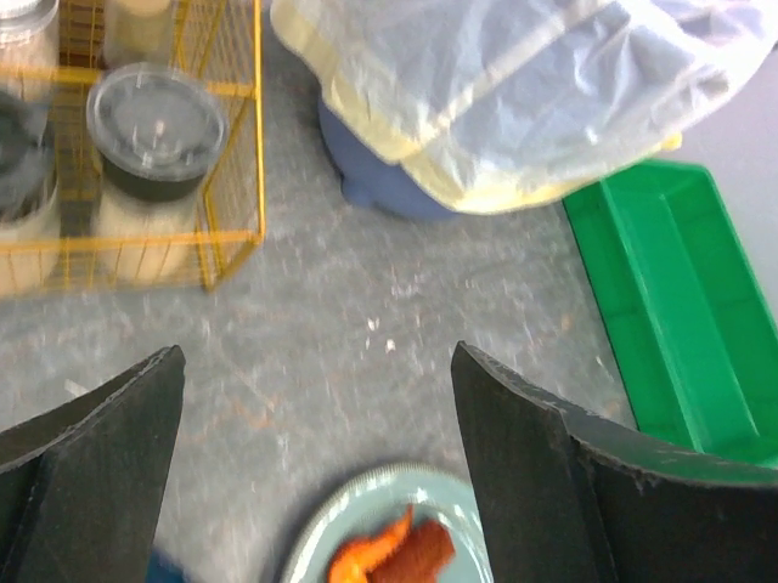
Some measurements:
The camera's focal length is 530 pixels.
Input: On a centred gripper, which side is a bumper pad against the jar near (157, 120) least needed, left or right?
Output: right
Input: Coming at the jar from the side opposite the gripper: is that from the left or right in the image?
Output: left
